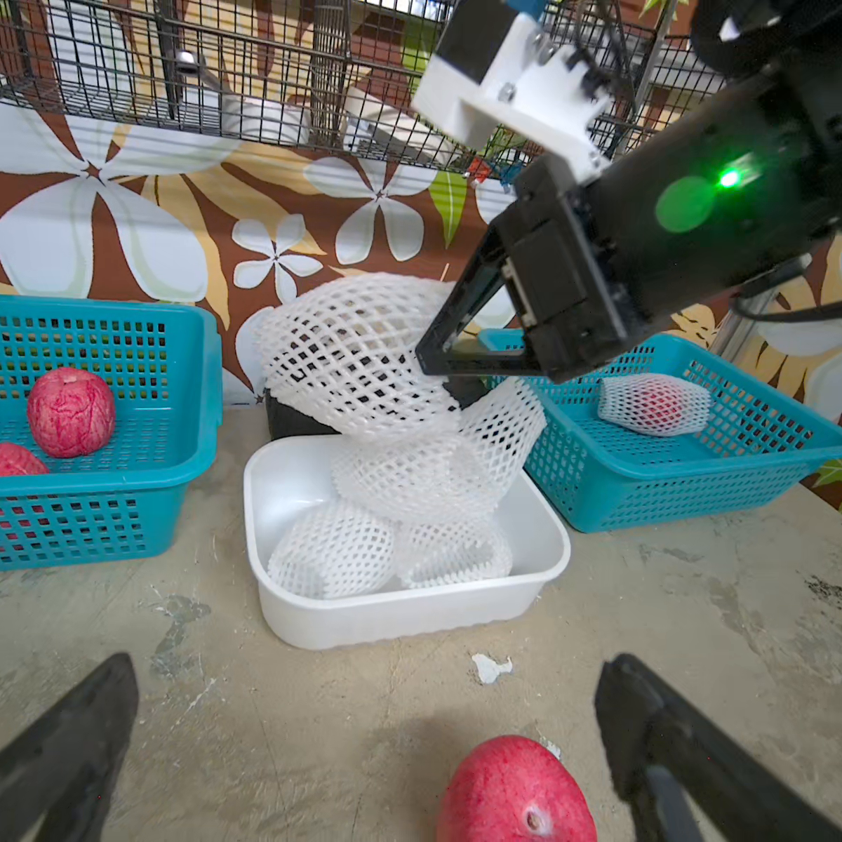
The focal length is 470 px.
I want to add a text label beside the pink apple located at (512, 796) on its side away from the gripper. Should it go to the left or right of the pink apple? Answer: right
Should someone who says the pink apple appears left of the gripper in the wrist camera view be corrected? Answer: yes
